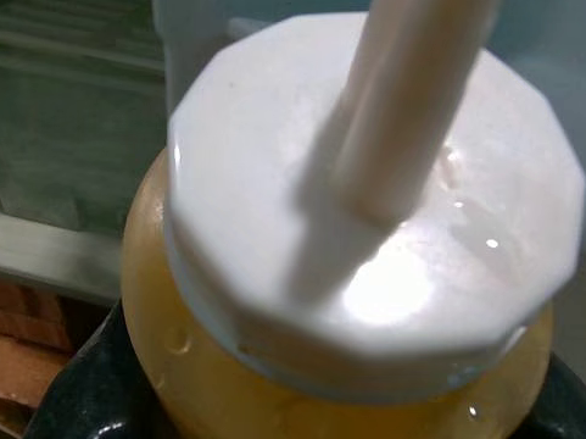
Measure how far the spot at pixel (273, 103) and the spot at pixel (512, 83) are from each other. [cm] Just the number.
3.1

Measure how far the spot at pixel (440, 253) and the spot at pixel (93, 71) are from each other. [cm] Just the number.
49.4

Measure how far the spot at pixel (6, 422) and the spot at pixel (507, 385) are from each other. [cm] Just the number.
72.4

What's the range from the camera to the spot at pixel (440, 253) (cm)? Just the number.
5.5

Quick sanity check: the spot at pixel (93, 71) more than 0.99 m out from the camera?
no

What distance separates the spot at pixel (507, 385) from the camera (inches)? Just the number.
2.4

